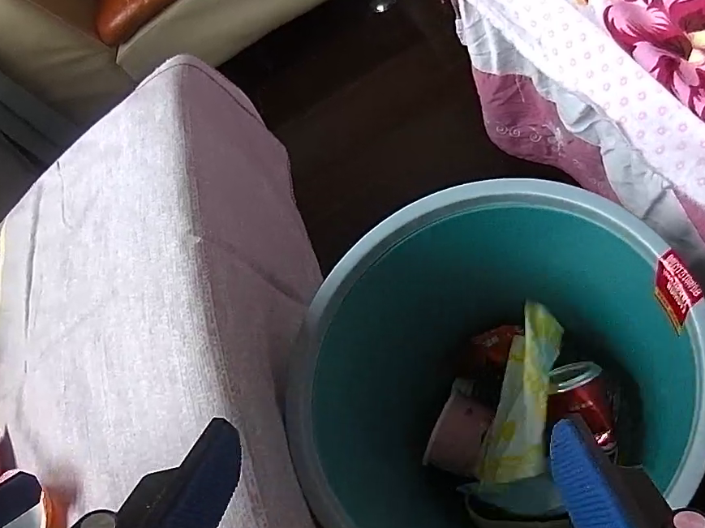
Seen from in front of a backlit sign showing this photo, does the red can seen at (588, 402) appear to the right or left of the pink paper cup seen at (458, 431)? right
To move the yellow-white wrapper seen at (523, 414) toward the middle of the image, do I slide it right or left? left
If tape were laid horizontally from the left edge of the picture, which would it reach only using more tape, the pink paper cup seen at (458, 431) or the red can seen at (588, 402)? the red can
